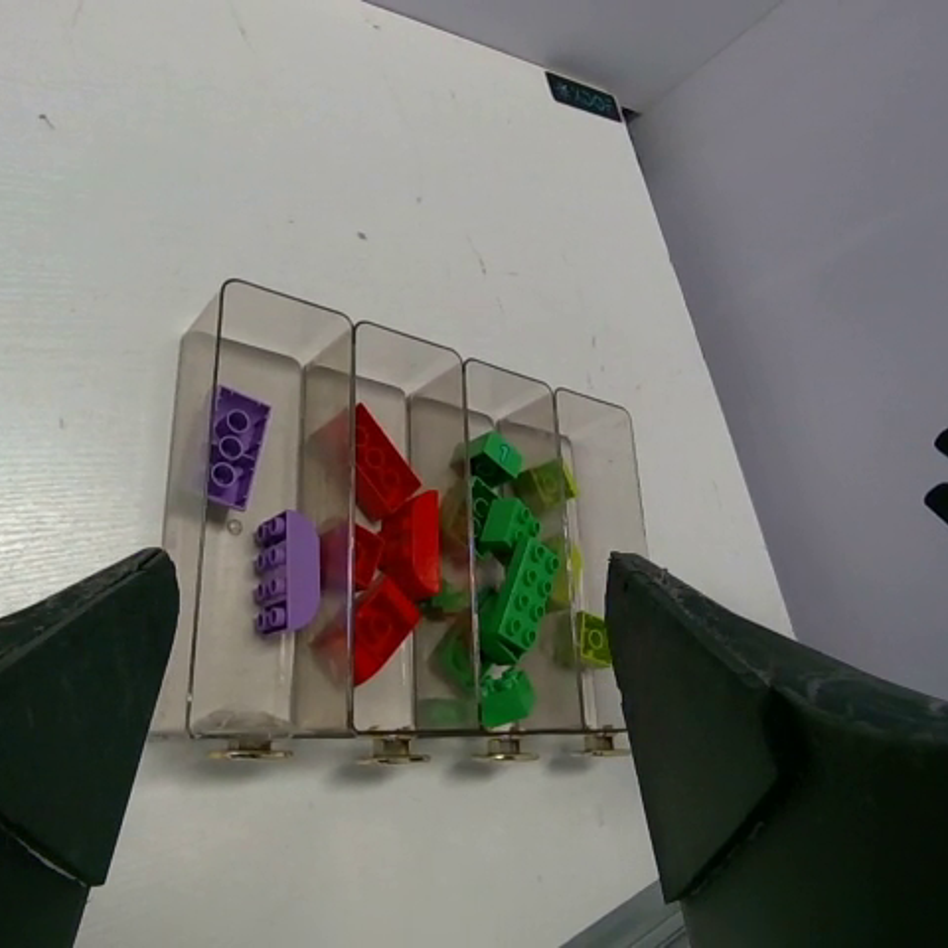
1. Forward distance along the gripper's pointing direction, fingertips to the yellow-green lego at (546, 484) (mm)? Tell me briefly.
Around 247mm to go.
2. Range to the purple plastic brick at (287, 561) (mm)? Tell me briefly.
Approximately 402mm.
3. Left or right of the gripper: the yellow-green lego at (546, 484)? Tell me briefly.
Should be right.
